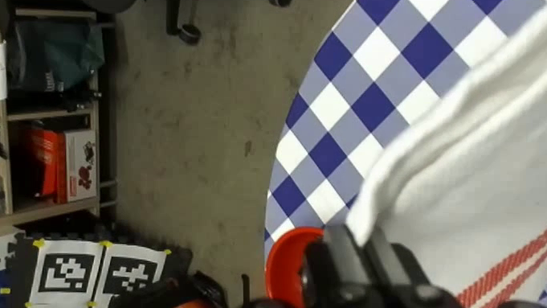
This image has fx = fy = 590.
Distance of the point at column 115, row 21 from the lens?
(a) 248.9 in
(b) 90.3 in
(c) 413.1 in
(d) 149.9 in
b
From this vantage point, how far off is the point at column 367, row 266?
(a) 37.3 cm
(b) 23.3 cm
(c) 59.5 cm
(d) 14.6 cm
d
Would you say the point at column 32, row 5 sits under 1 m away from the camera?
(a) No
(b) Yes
a
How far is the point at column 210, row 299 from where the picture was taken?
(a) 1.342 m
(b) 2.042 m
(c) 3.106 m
b
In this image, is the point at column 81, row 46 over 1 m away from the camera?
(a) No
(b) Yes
b
